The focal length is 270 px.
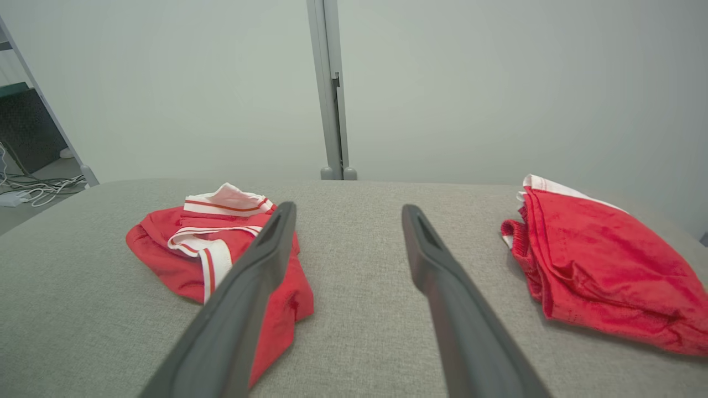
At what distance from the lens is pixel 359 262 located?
0.294 m

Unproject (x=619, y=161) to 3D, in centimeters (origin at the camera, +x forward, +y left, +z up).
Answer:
(61.8, -64.6, 8.1)

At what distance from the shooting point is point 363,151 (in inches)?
29.44

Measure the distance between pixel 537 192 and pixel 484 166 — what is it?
436mm

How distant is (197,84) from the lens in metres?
0.738

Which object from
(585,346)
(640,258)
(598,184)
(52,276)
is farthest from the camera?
(598,184)

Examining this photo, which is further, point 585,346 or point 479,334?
point 585,346

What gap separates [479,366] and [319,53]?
70.1 centimetres

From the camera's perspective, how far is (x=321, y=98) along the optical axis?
69.4cm

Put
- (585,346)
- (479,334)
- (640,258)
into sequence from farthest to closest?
1. (640,258)
2. (585,346)
3. (479,334)

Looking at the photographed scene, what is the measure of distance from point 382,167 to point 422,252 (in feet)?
2.263

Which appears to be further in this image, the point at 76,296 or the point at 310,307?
the point at 76,296

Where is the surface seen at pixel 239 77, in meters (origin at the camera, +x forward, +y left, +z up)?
(0.704, 0.297, 0.311)

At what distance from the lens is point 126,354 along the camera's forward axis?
22.7 cm

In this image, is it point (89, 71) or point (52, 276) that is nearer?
point (52, 276)

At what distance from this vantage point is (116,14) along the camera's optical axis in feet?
2.207

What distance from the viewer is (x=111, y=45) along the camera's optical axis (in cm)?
72.1

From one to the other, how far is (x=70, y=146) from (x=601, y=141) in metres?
1.679

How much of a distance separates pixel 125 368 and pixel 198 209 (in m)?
0.166

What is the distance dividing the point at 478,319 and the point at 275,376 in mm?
200

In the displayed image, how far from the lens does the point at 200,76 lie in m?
0.722

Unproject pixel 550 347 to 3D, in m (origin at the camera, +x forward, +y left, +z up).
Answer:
(0.204, -0.157, -0.121)

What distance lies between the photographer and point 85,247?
35.5cm
